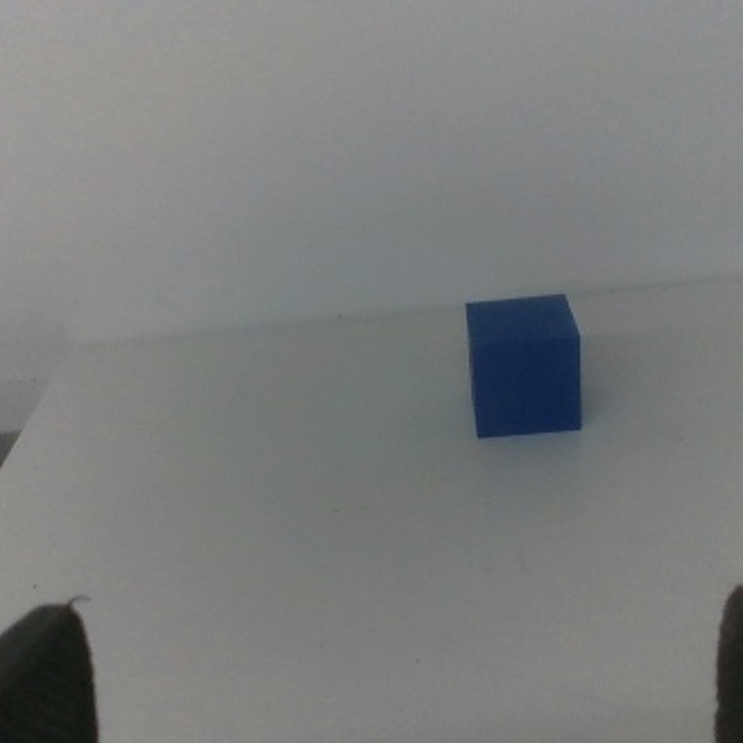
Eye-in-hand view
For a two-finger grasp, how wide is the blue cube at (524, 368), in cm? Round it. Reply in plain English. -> My estimate is 5 cm.
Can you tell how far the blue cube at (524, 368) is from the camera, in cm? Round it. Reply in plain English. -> 49 cm, roughly.
